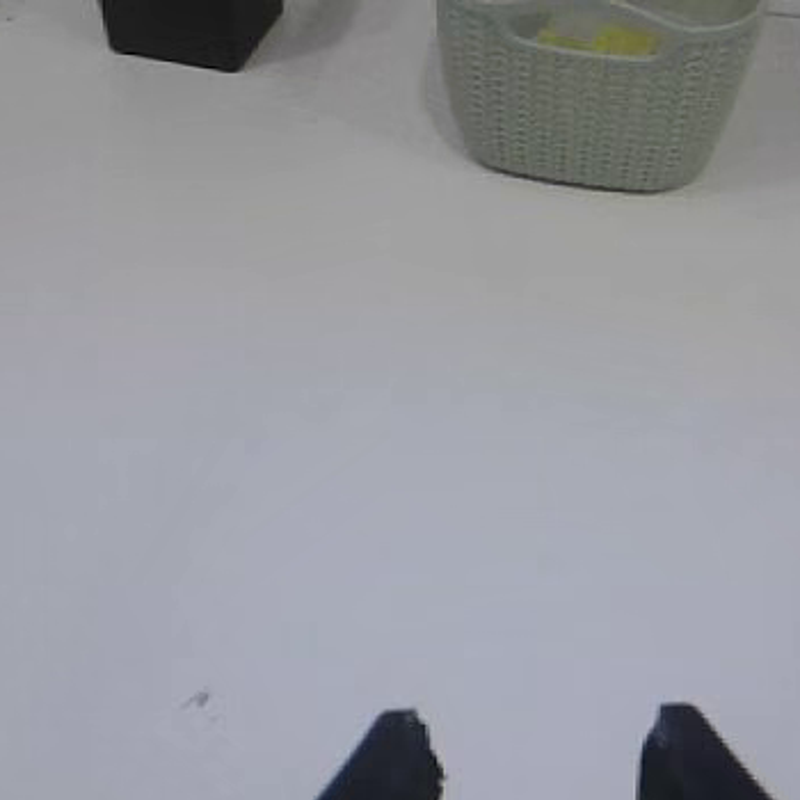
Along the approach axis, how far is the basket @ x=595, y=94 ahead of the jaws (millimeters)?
435 millimeters

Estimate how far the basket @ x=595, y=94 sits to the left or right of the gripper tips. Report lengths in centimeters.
right: 3.7 centimeters

